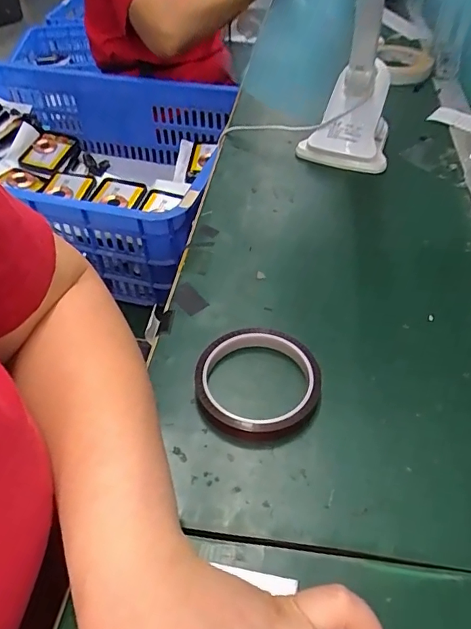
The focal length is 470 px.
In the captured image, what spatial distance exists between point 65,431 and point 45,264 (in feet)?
0.336

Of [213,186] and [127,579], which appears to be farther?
[213,186]

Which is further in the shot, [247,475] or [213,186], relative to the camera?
[213,186]

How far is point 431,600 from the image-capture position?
258 millimetres

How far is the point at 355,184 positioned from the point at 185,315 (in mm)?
290

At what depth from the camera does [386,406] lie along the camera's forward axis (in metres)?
0.342

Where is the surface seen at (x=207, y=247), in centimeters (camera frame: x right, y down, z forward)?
(-2.8, -6.7, 46.7)

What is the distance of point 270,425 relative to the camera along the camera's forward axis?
1.056ft

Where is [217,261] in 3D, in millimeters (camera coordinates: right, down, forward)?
(-18, -52, 458)

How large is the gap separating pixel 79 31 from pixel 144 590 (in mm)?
2075

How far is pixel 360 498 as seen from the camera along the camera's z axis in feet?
0.986

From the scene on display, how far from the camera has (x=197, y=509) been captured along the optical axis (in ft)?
0.961

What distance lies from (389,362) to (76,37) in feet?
6.184

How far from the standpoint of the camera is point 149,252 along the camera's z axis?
0.628 meters

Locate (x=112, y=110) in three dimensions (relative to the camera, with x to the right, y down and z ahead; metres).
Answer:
(-0.249, -0.413, 0.953)

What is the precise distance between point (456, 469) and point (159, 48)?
801 mm

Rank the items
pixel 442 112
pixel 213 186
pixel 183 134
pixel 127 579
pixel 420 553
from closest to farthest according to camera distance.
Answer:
pixel 127 579, pixel 420 553, pixel 213 186, pixel 442 112, pixel 183 134

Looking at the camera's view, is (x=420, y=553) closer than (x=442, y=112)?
Yes

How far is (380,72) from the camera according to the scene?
1.882 feet

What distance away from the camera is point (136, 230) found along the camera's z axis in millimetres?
602

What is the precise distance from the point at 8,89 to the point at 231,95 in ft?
1.679

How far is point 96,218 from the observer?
1.992 feet

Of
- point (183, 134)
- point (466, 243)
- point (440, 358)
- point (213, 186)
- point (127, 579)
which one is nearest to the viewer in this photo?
point (127, 579)
